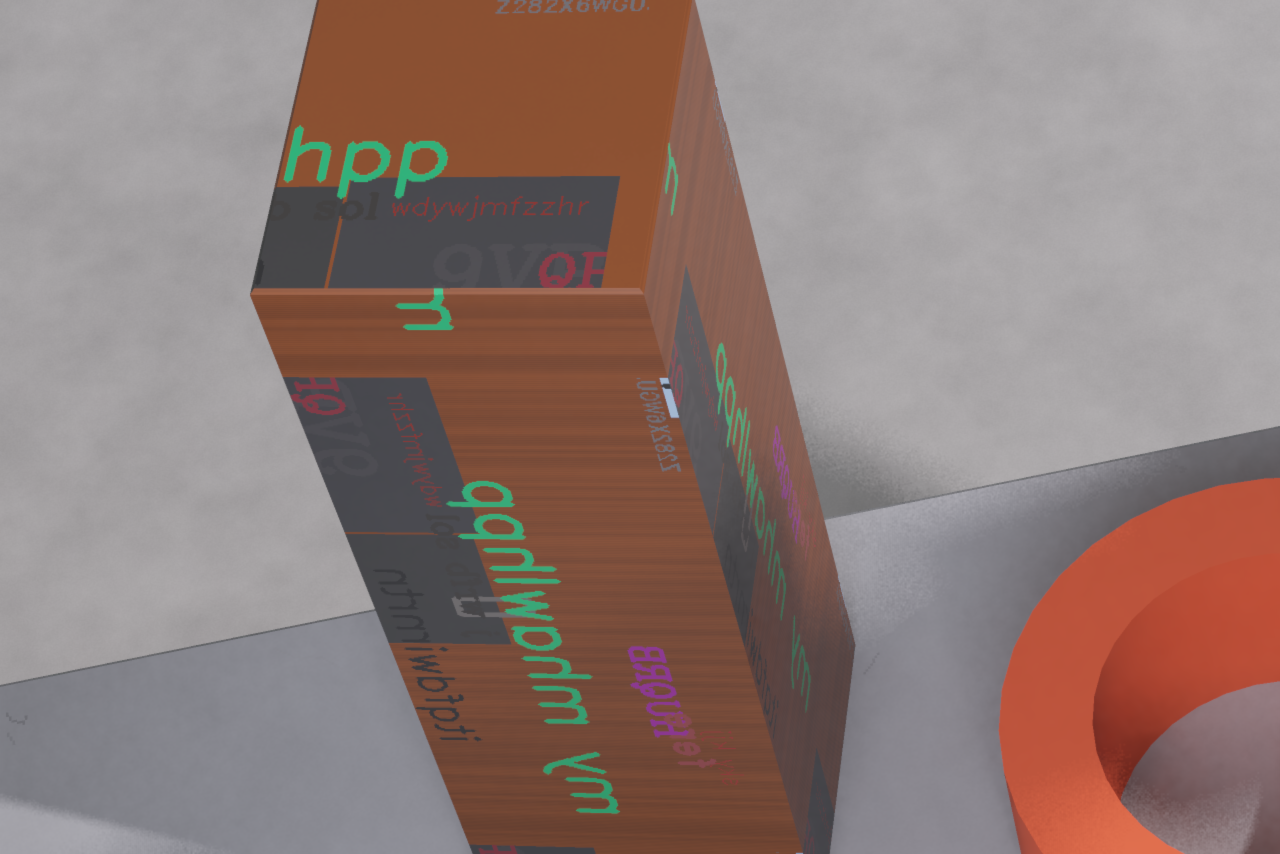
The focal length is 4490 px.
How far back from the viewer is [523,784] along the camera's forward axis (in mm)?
911

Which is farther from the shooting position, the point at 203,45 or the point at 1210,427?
the point at 203,45

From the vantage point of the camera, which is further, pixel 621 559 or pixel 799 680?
pixel 799 680

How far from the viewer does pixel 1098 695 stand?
35.79 inches

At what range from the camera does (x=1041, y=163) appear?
6.761 ft

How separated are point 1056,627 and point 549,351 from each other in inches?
6.79

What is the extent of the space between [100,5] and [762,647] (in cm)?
140.3

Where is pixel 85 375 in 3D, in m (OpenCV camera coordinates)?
(-0.258, -0.024, 2.086)

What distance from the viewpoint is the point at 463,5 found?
0.816 metres

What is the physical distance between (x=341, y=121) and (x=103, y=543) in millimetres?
1241

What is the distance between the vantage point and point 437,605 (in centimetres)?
86.0

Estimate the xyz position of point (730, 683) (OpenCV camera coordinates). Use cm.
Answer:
(1.8, 5.0, 86.9)

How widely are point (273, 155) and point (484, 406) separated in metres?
1.357

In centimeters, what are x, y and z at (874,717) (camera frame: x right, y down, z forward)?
(5.1, 6.3, 96.8)

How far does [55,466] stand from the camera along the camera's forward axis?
2057 mm

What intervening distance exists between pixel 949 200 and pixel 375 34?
1.257m

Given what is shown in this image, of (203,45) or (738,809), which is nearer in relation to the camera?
(738,809)

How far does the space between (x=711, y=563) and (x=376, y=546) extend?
0.210 feet

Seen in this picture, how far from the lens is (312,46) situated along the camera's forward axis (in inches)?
32.15

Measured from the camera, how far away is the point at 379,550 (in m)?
0.847

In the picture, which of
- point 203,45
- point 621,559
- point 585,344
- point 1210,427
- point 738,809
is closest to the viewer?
point 585,344

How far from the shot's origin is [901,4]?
6.998ft

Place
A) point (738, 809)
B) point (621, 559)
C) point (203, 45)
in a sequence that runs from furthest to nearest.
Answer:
point (203, 45), point (738, 809), point (621, 559)
